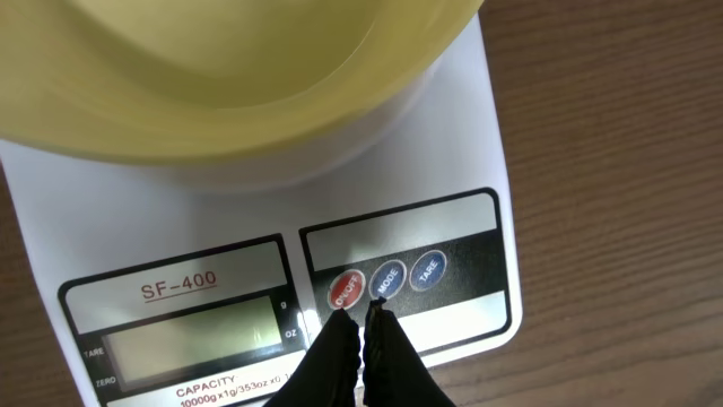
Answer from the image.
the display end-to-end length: 2.0 inches
